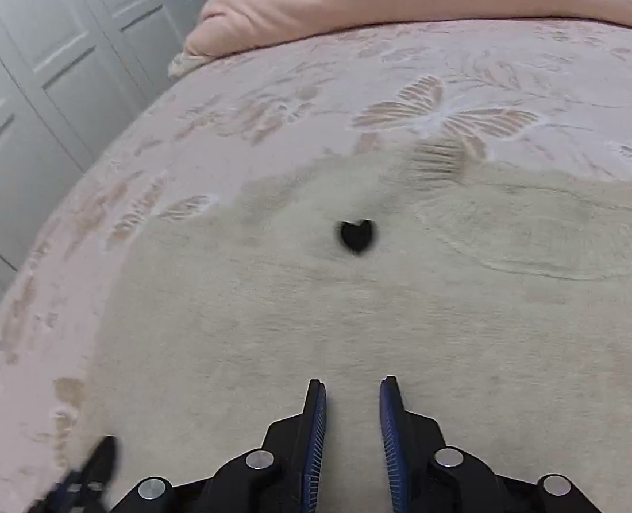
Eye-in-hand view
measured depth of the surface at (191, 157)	0.340 m.
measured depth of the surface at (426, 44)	0.373 m.
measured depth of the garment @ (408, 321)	0.149 m.
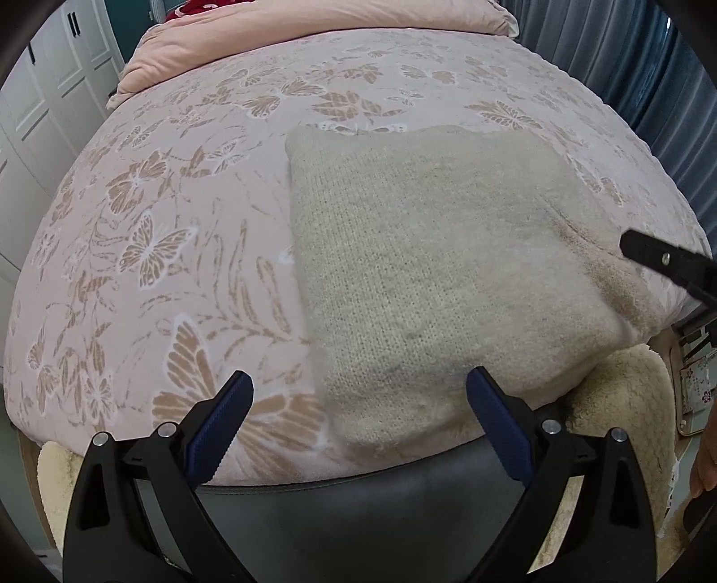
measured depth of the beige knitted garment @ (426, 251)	0.137 m.
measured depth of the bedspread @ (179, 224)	0.244 m.
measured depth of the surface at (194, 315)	0.197 m.
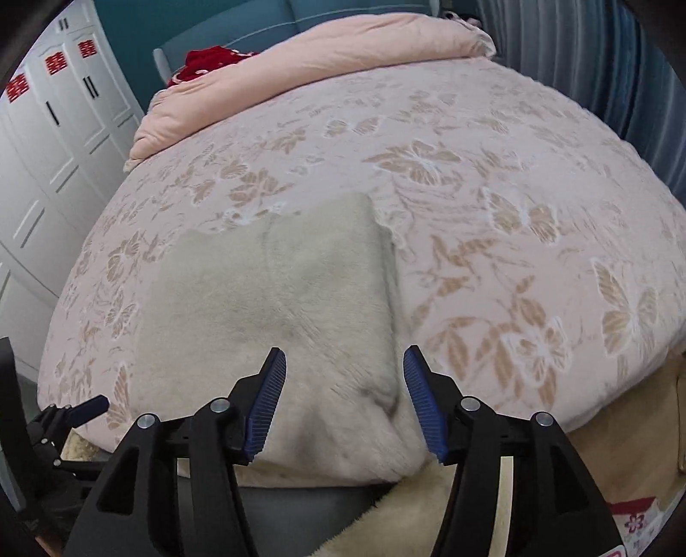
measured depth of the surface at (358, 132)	0.447 m.
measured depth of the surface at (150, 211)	0.491 m.
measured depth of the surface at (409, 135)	0.410 m.
